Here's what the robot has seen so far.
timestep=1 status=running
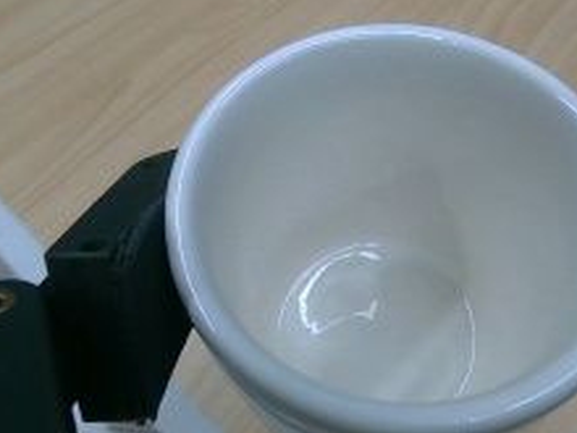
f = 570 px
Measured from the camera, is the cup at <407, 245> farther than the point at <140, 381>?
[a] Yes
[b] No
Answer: [a] Yes
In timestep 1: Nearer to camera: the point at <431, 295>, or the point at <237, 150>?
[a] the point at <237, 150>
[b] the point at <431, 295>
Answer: [a] the point at <237, 150>
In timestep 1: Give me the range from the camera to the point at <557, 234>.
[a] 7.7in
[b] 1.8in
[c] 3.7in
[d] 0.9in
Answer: [c] 3.7in
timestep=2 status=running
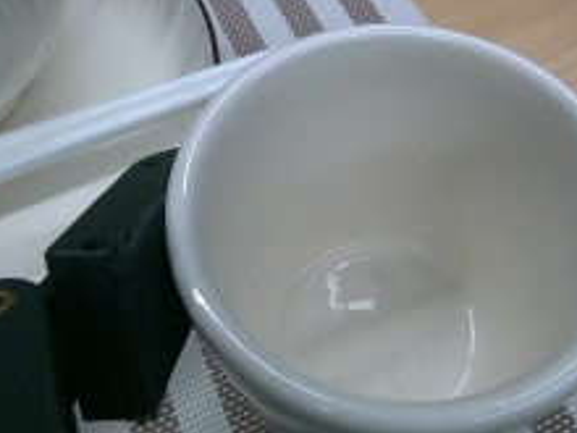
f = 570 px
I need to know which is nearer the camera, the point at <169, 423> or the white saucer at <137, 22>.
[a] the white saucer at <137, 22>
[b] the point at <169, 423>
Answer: [b] the point at <169, 423>
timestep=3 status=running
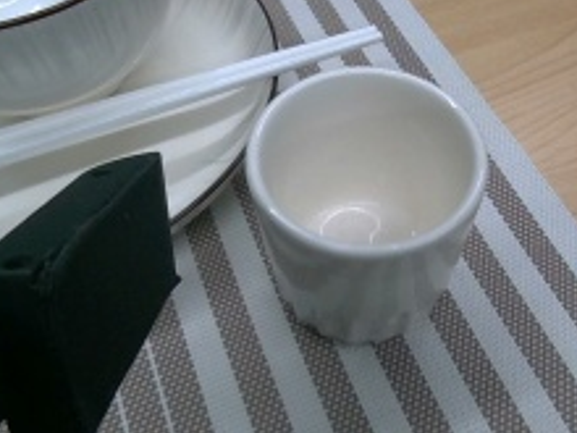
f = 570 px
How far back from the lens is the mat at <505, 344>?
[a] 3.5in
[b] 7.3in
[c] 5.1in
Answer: [b] 7.3in
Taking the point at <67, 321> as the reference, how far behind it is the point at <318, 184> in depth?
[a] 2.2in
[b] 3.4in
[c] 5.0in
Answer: [c] 5.0in
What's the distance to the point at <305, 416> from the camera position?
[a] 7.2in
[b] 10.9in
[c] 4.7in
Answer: [a] 7.2in
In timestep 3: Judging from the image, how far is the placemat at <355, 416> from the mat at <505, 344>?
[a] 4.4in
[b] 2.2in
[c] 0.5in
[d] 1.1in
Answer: [b] 2.2in
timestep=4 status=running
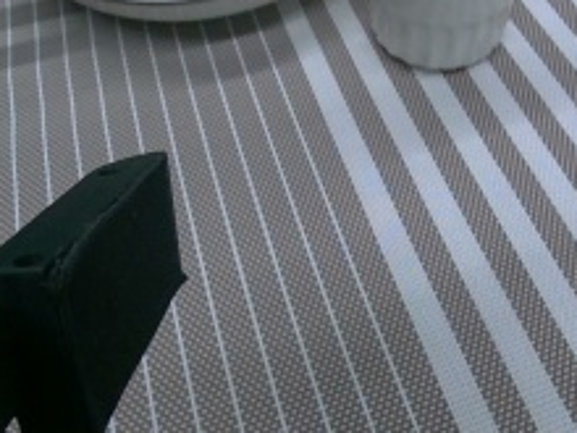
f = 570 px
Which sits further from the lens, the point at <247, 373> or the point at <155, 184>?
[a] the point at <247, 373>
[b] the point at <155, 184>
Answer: [a] the point at <247, 373>
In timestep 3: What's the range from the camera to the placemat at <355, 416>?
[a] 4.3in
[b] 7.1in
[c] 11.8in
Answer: [b] 7.1in
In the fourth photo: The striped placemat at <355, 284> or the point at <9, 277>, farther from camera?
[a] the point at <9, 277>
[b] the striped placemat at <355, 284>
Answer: [b] the striped placemat at <355, 284>
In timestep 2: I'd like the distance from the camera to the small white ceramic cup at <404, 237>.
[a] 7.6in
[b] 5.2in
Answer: [b] 5.2in
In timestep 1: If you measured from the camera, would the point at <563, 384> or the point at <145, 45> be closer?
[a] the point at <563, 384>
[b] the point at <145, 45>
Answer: [a] the point at <563, 384>
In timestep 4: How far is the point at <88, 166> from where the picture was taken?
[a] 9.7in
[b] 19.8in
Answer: [a] 9.7in
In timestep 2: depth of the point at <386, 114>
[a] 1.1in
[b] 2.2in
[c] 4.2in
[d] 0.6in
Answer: [c] 4.2in
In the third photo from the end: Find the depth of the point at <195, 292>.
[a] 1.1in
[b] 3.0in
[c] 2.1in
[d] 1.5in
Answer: [b] 3.0in
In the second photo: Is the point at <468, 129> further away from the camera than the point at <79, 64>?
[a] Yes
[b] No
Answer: [b] No
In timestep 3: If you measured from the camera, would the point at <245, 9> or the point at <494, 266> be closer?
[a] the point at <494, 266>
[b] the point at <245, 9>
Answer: [a] the point at <494, 266>
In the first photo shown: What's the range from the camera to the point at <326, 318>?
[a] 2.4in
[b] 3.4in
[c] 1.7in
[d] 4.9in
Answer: [d] 4.9in
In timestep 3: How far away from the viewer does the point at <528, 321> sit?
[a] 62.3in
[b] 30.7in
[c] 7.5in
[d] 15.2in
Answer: [c] 7.5in
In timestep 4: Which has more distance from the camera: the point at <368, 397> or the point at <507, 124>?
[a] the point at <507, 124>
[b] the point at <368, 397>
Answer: [a] the point at <507, 124>
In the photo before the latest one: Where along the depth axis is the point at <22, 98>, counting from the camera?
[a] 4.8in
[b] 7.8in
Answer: [b] 7.8in
